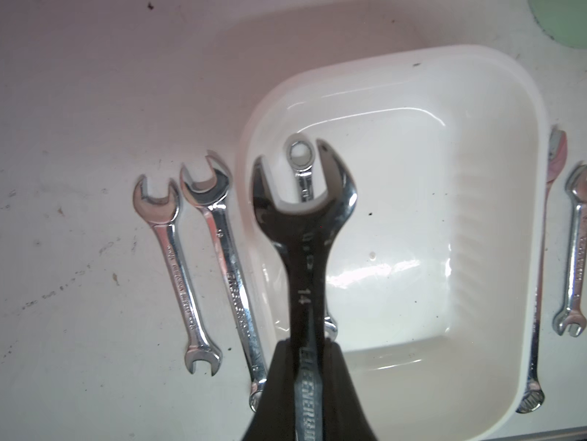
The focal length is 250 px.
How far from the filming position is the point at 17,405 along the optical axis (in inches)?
10.31

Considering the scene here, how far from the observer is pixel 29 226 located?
21.3 cm

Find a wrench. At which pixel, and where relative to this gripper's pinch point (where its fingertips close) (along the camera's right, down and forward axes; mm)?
(302, 236), offset (-3, -44, -13)

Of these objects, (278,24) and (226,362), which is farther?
(226,362)

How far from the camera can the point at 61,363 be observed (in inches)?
9.73

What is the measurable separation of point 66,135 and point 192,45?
0.114 m

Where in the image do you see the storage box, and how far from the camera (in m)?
[529,153], 0.126 m

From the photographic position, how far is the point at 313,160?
0.611 feet

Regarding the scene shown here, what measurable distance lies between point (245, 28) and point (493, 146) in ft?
0.590

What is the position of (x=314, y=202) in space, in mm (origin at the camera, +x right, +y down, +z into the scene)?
(8, -6, 86)

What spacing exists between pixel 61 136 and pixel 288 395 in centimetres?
23.4

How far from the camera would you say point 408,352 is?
227 mm

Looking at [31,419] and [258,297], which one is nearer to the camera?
[258,297]

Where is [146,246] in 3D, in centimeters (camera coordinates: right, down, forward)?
(-12.1, 2.0, 21.3)

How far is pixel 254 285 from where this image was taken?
0.219m

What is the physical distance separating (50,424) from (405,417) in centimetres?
34.5

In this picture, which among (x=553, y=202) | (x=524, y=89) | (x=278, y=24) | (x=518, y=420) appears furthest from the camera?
(x=518, y=420)

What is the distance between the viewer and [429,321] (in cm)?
22.0

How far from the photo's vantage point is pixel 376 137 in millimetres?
181
